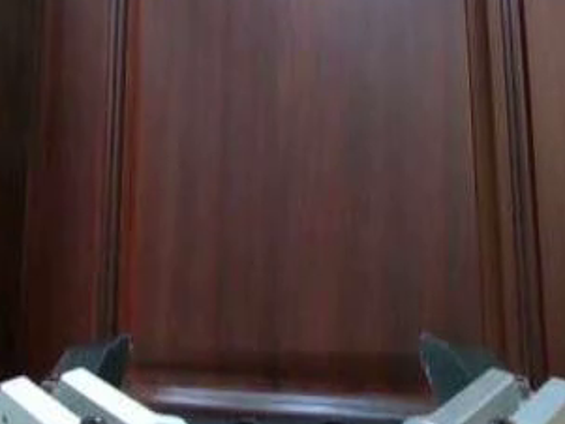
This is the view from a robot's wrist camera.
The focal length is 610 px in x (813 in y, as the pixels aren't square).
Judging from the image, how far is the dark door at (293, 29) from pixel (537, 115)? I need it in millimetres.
about 232 millimetres

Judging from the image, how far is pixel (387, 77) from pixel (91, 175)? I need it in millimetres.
about 344 millimetres

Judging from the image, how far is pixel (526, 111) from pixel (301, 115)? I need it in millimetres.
about 199 millimetres

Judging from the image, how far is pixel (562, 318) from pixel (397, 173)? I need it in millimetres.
about 154 millimetres

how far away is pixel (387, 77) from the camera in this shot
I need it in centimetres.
about 55.9 centimetres

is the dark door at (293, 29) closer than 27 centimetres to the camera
no

